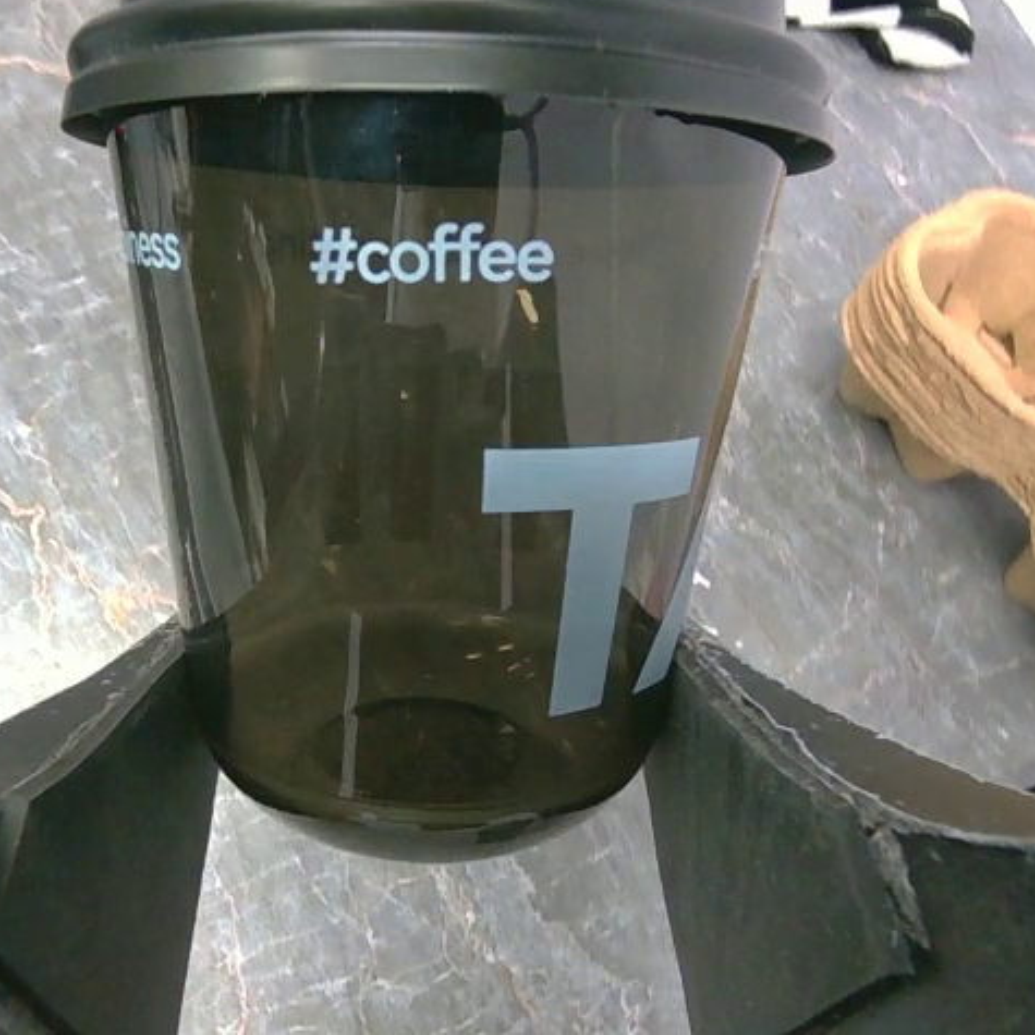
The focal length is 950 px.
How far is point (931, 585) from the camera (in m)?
0.39
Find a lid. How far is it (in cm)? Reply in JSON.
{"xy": [635, 49], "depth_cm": 7.7}
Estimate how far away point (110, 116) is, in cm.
9.1
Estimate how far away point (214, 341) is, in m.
0.09
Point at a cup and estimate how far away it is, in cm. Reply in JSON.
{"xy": [449, 179], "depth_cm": 8.1}
